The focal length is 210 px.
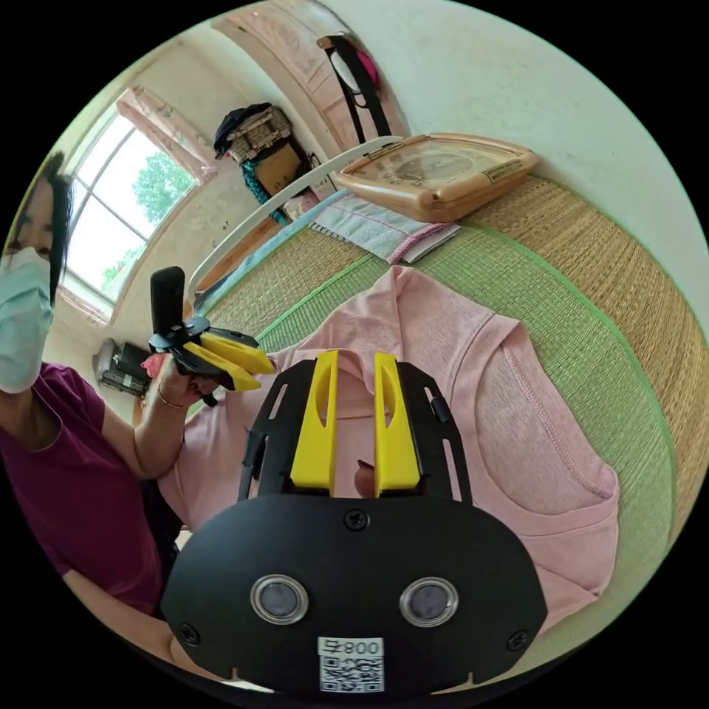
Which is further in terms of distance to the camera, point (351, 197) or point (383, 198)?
point (351, 197)

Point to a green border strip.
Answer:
(591, 309)

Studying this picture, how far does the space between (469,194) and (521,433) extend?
0.333 metres

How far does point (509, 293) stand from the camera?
0.706 feet

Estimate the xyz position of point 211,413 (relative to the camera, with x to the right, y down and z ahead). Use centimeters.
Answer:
(-30.0, 10.9, 36.3)

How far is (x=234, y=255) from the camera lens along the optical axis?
214.5cm

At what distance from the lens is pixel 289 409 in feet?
0.270

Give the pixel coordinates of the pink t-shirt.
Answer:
(458, 354)

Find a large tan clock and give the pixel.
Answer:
[436,174]

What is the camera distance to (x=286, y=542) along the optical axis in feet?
0.125

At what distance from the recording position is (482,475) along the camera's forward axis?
16.7 centimetres

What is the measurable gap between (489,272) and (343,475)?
0.329 meters

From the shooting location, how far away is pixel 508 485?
15.1cm

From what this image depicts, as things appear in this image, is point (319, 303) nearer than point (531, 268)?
No

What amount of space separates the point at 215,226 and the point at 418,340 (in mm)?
2834

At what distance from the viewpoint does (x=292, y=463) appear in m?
0.063

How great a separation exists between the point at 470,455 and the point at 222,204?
2.923 metres

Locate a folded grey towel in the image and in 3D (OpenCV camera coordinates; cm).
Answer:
[377, 229], at (3.8, -23.7, 33.3)

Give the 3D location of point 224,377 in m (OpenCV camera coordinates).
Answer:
(-0.140, 0.018, 0.195)

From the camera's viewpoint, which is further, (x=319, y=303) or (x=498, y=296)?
(x=319, y=303)

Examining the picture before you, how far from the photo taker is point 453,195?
0.229 meters
